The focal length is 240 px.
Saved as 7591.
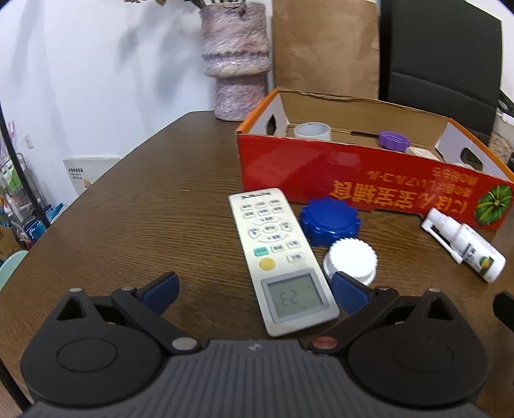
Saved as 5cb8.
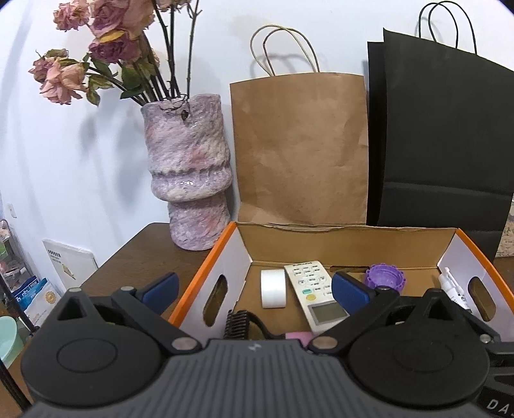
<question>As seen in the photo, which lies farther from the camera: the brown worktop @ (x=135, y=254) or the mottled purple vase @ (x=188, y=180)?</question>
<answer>The brown worktop.</answer>
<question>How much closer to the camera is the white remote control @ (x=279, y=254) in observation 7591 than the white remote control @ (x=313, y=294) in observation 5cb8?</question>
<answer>75 millimeters.</answer>
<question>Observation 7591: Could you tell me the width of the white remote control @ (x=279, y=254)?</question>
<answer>47 millimeters.</answer>
